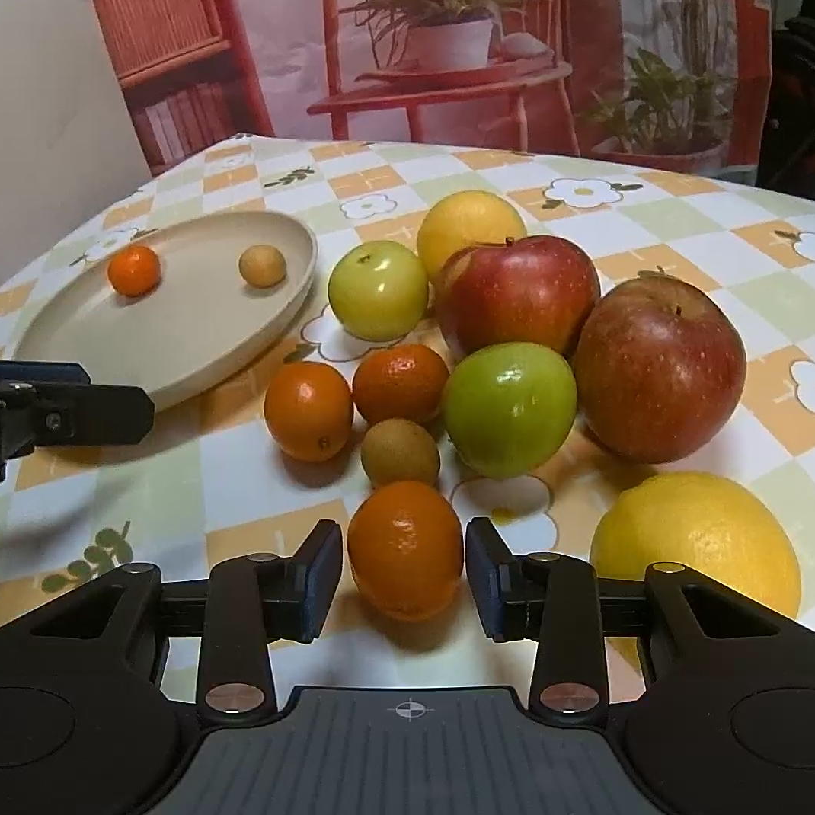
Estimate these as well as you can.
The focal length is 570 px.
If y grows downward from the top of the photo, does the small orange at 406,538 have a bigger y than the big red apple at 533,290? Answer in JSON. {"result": "yes"}
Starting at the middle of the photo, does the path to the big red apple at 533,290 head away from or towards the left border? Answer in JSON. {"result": "away from"}
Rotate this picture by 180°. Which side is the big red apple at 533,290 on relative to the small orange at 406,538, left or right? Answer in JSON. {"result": "left"}
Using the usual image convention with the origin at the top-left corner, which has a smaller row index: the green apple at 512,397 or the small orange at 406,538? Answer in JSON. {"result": "the green apple"}
